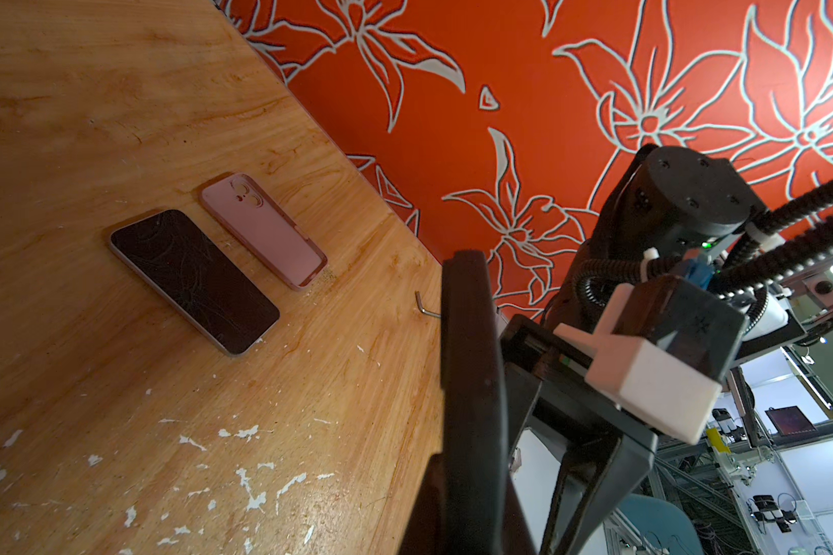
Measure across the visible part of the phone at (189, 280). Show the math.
Real size ≈ 6.8 cm
Opposite edges: (169, 301), (220, 250)
Size in the image = √((220 - 169)² + (301 - 250)²) = 72 px
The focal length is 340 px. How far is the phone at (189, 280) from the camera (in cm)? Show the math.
Depth = focal length · real size / size in the image = 340 · 6.8 / 72 = 32.1 cm
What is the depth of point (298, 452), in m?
0.344
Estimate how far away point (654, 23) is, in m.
0.523
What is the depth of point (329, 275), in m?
0.482
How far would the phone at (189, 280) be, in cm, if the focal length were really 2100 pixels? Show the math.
Depth = focal length · real size / size in the image = 2100 · 6.8 / 72 = 198.3 cm
